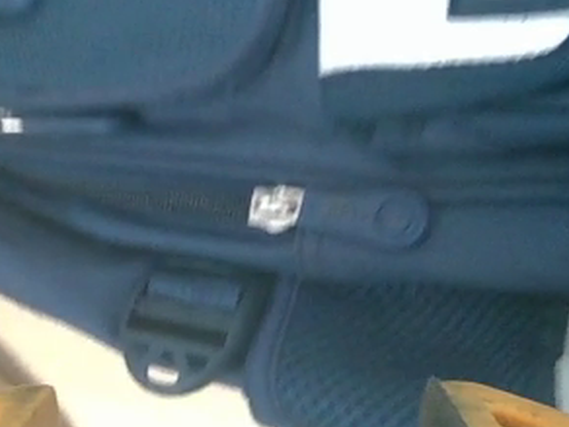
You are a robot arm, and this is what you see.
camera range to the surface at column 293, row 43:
19 centimetres
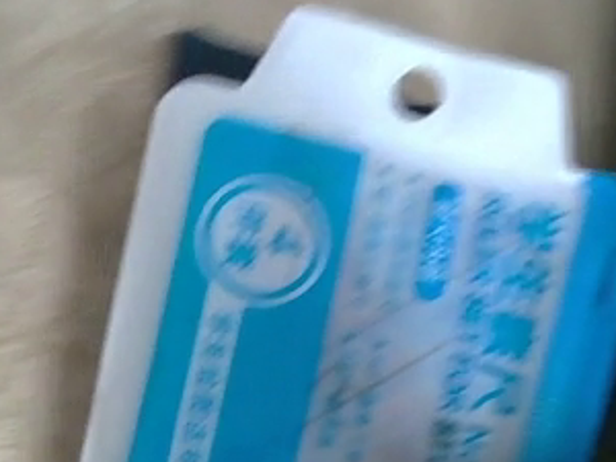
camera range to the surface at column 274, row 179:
12 centimetres
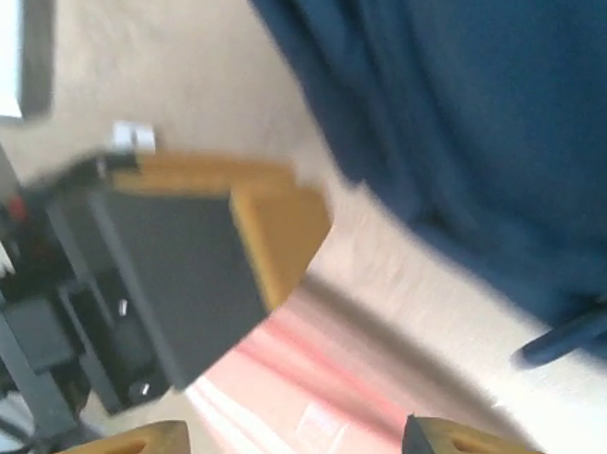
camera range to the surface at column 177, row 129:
36 centimetres
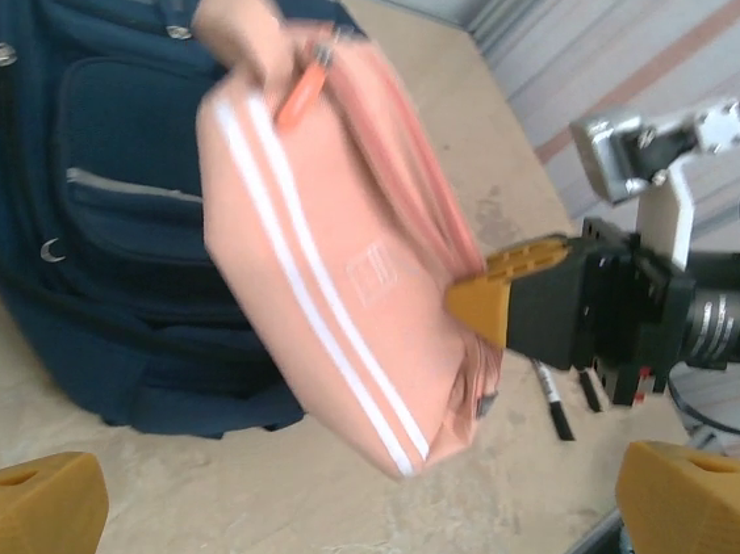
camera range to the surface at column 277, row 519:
33 centimetres
